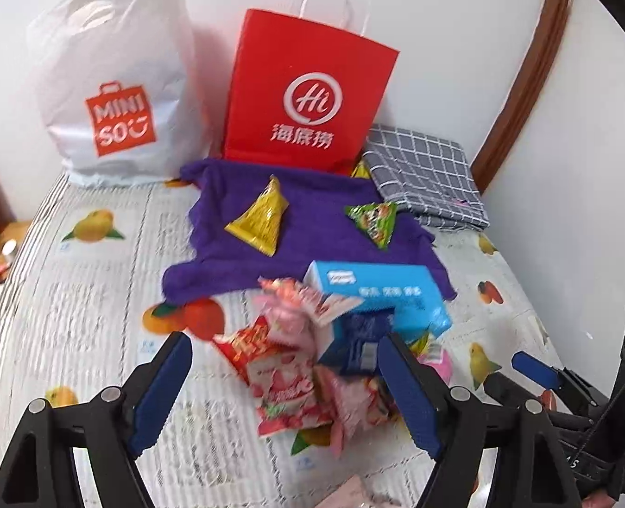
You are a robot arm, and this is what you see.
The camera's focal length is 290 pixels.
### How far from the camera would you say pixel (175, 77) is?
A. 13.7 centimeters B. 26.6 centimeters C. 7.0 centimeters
B.

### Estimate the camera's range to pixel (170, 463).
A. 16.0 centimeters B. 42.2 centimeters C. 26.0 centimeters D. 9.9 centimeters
A.

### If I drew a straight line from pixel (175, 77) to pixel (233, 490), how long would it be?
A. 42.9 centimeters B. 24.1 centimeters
A.

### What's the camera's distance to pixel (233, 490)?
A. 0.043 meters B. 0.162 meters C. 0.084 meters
B.

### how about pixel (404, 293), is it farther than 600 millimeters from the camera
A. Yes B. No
B.

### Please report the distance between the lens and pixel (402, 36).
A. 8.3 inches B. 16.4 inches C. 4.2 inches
B.

